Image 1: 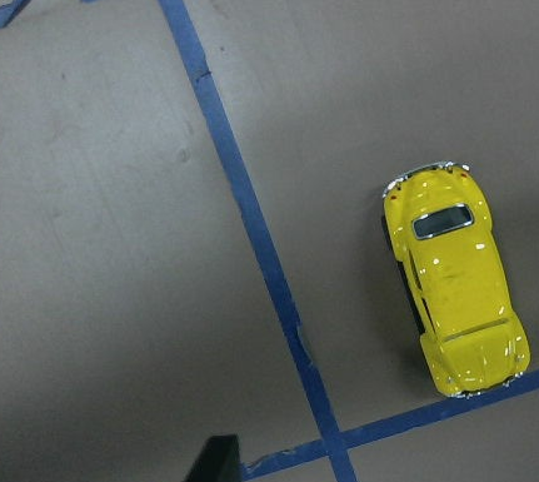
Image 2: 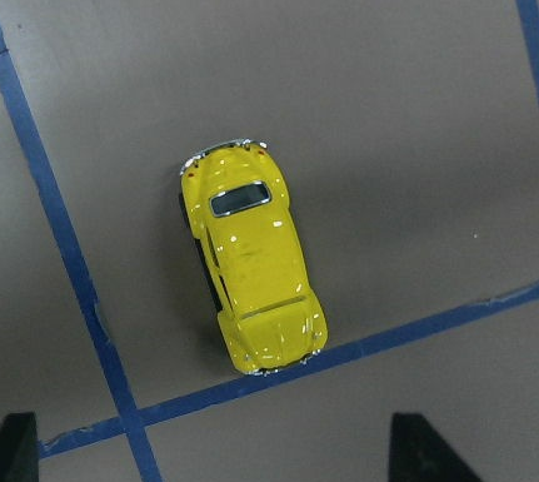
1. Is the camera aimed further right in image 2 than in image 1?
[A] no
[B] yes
B
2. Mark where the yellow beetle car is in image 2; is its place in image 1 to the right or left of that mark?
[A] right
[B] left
A
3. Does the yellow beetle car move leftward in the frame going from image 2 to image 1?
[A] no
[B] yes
A
